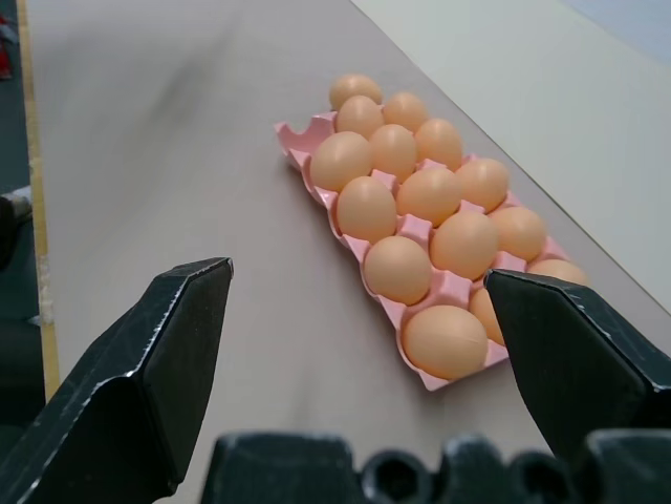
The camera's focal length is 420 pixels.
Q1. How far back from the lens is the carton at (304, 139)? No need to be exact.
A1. approximately 13 inches

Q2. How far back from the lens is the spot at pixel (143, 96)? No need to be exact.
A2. approximately 15 inches

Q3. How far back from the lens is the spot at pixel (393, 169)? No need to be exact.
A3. approximately 12 inches

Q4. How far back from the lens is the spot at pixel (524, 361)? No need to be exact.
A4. approximately 3 inches

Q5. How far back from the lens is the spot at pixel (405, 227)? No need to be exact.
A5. approximately 10 inches

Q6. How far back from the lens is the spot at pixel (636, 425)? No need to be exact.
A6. approximately 2 inches

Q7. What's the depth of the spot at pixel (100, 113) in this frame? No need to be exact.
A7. approximately 14 inches

